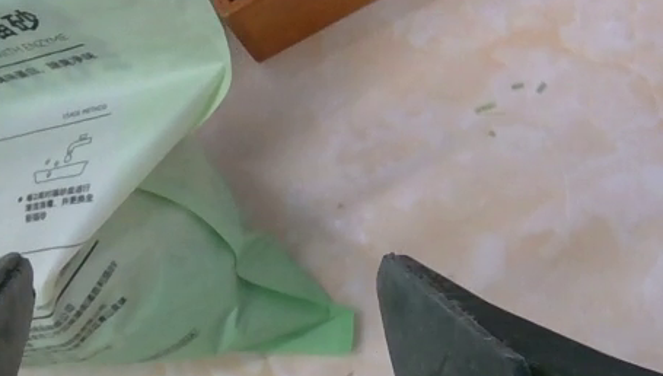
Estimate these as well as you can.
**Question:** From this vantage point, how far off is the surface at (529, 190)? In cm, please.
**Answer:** 29.2 centimeters

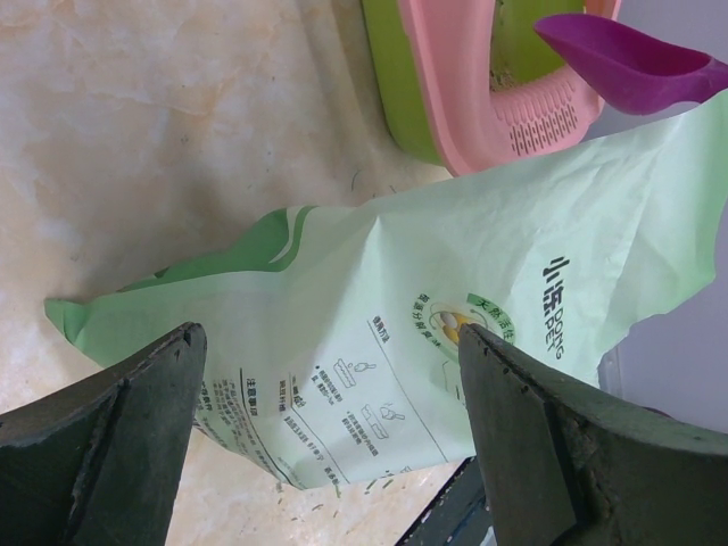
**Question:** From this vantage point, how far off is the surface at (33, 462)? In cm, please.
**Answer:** 6.2 centimeters

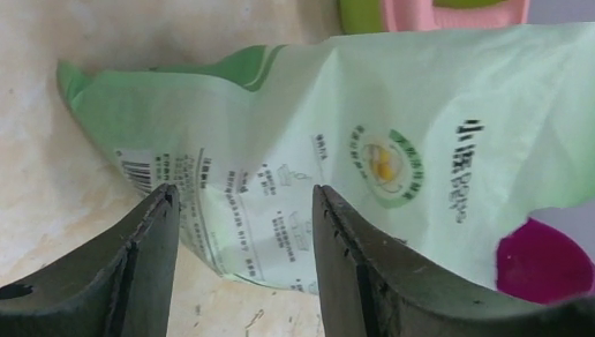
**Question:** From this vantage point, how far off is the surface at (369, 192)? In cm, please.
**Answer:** 28.4 centimeters

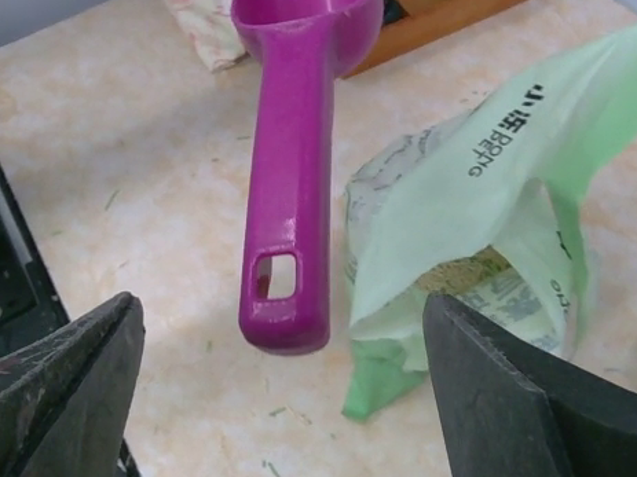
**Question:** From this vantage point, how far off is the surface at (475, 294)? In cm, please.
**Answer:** 38.4 centimeters

